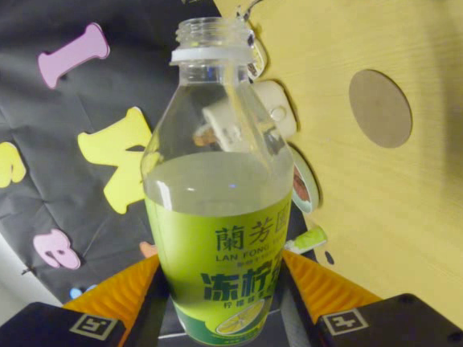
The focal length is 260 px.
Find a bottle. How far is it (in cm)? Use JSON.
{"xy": [217, 164], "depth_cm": 8.1}
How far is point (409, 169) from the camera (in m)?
0.264
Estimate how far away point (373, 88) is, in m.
0.277
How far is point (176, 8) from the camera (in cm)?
70.3
